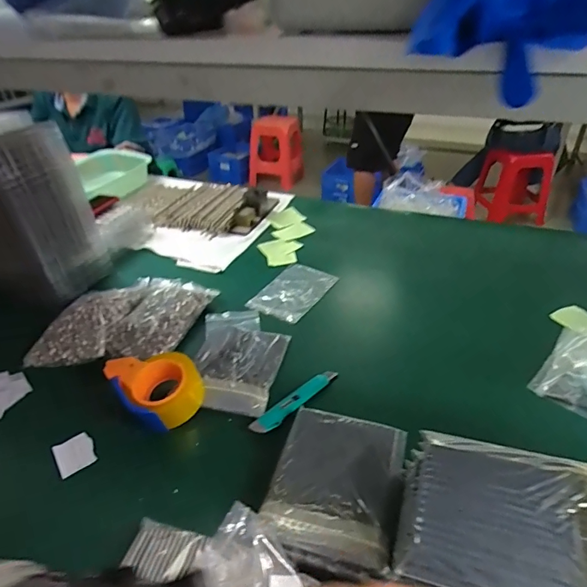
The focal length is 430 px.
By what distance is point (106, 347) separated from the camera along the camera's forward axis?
75.9 cm

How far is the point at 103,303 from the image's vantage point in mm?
826

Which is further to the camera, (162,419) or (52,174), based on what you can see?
(52,174)

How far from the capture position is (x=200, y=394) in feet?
2.22

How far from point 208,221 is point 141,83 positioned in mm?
727

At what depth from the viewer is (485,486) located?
0.40 metres

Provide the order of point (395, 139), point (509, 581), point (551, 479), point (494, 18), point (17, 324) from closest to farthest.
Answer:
point (494, 18)
point (509, 581)
point (551, 479)
point (17, 324)
point (395, 139)

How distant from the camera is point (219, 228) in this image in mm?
1152

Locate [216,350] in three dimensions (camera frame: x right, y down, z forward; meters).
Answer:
(-0.133, 0.099, 0.748)

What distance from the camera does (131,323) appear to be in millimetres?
790

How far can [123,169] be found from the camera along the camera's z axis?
1472 mm

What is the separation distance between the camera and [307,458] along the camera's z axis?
1.766 ft

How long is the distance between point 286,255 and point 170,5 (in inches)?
26.22

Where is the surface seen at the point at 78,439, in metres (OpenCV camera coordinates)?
(-0.314, 0.214, 0.629)

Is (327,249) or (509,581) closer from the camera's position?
(509,581)

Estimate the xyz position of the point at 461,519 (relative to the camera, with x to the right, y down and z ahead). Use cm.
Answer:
(14.7, 19.8, 37.8)

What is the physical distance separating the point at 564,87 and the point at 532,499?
1.105ft

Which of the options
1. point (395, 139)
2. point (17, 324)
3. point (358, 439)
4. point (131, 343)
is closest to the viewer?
point (358, 439)

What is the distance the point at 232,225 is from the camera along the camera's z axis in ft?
3.80

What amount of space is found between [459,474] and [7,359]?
1024 mm

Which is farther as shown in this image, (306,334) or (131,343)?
(306,334)

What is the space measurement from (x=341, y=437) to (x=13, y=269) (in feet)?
2.48

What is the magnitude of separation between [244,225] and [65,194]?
442 mm
